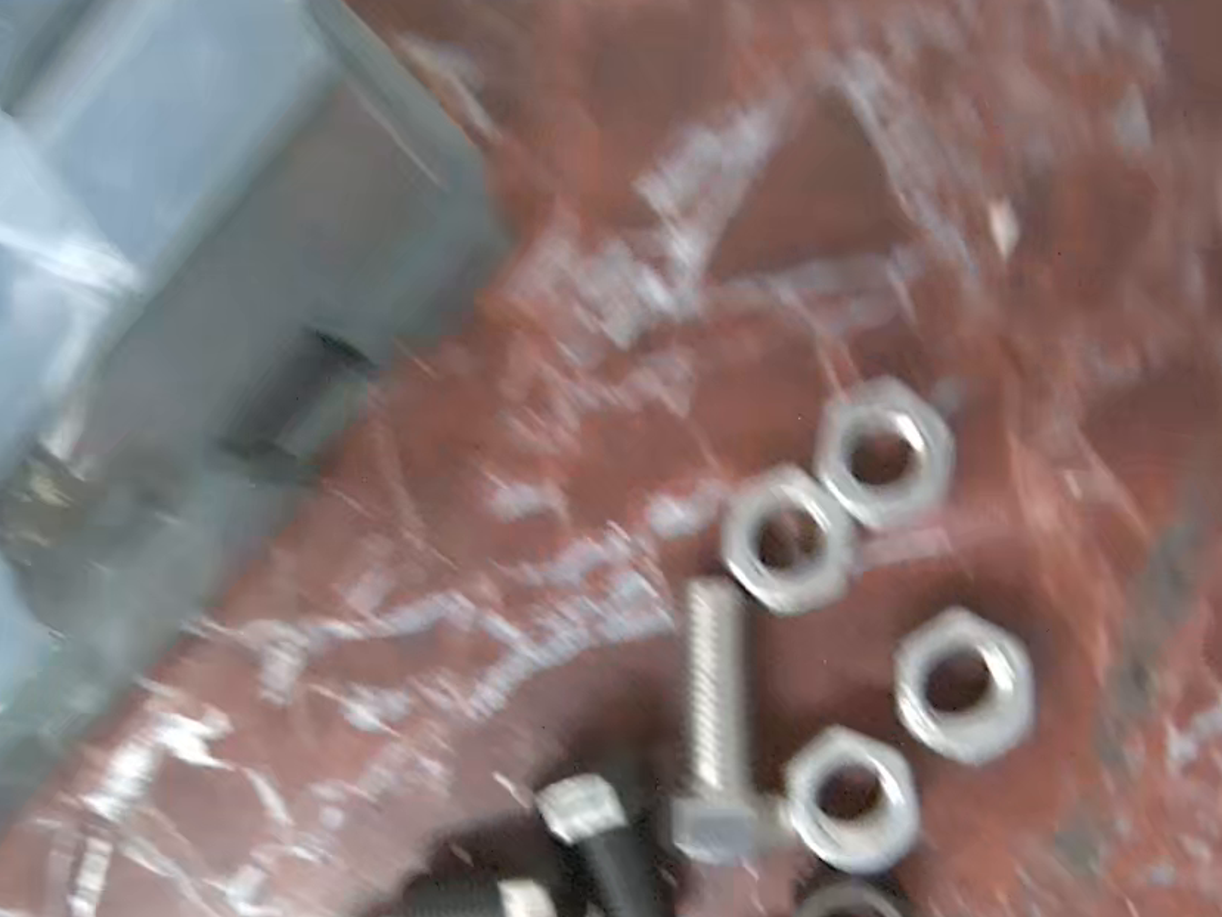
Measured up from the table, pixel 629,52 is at 0.0 centimeters.
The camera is 21.7 centimeters above the table.
